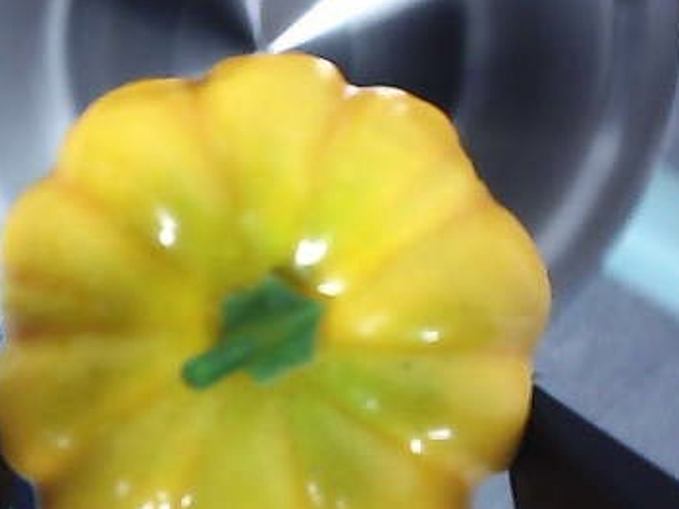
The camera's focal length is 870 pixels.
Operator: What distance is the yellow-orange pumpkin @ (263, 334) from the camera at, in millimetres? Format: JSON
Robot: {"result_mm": 106}
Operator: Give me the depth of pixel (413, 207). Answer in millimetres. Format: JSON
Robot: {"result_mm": 110}
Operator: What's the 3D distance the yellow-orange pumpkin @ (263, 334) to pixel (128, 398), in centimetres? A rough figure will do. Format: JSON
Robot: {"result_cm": 2}
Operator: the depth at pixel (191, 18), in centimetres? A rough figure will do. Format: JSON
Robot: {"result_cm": 22}
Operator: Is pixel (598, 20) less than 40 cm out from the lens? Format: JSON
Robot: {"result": true}
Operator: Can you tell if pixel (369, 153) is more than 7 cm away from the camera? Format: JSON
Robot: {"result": true}
